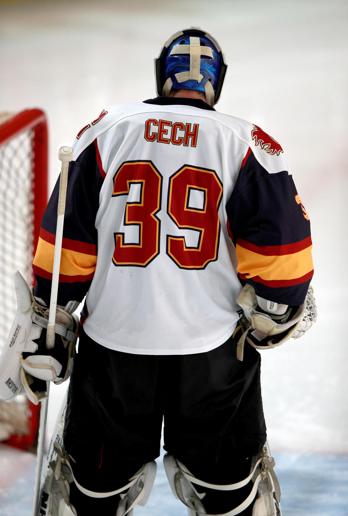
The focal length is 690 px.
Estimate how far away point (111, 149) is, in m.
2.247
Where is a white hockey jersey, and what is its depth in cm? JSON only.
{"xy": [175, 227], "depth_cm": 223.2}
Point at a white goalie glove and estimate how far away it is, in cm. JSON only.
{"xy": [272, 320], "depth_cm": 234.7}
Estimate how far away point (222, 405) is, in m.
2.357
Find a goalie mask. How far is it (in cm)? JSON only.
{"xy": [190, 64], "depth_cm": 231.0}
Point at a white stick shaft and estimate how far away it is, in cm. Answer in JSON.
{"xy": [57, 256], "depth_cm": 223.6}
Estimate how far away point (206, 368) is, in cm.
232.4
